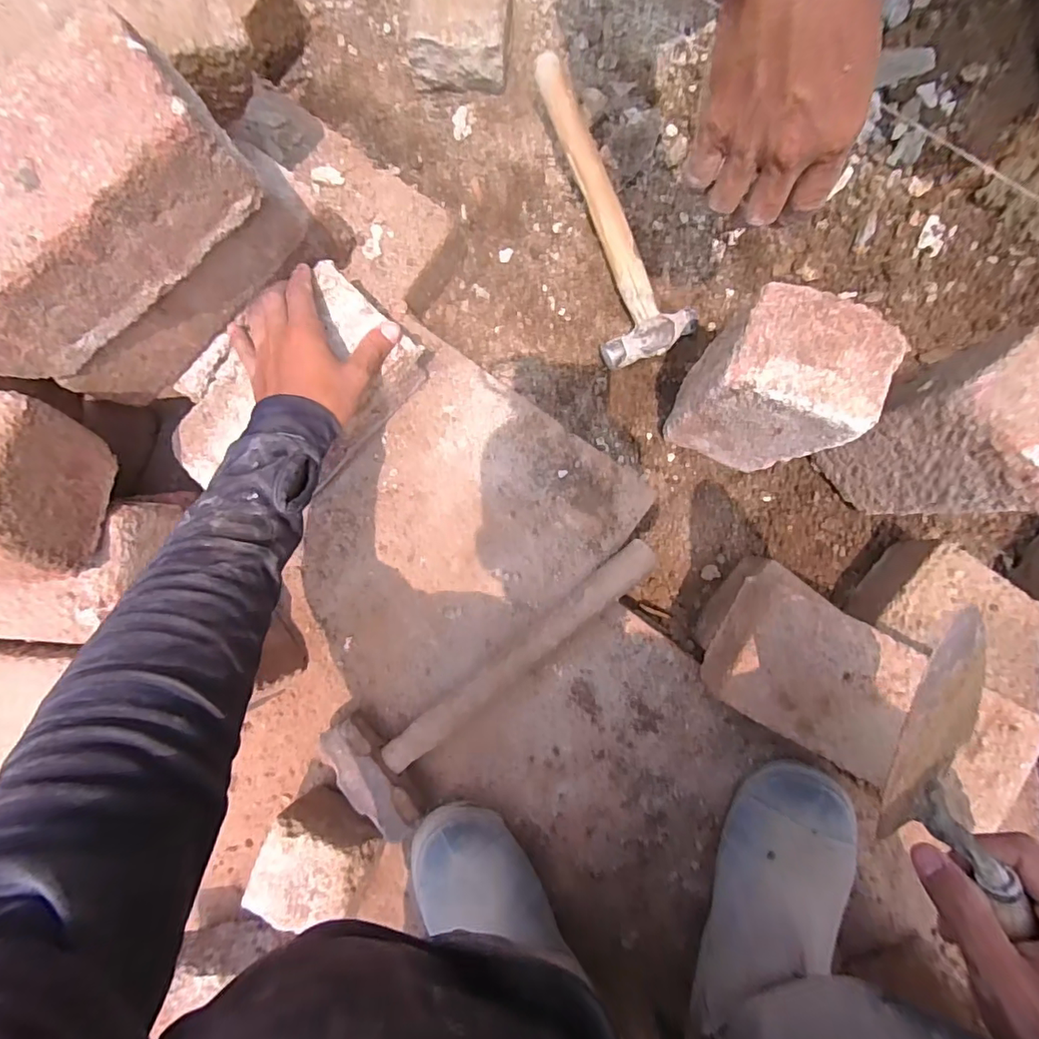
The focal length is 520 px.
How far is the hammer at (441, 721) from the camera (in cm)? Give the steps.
Edge pixels: (642, 540), (375, 829)
Physical span across the line of sight ≈ 35.9 cm
Span in the image = √((642 - 375)² + (829 - 540)²) = 393 px
Depth = focal length · physical span / span in the image = 520 · 35.9 / 393 = 47.5 cm
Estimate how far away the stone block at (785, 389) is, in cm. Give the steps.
Edge pixels: (825, 291), (747, 473)
Physical span across the line of sight ≈ 16.2 cm
Span in the image = √((825 - 747)² + (473 - 291)²) = 198 px
Depth = focal length · physical span / span in the image = 520 · 16.2 / 198 = 42.5 cm
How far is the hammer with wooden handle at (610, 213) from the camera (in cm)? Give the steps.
Edge pixels: (554, 52), (628, 366)
Physical span across the line of sight ≈ 33.5 cm
Span in the image = √((628 - 554)² + (366 - 52)²) = 323 px
Depth = focal length · physical span / span in the image = 520 · 33.5 / 323 = 53.9 cm
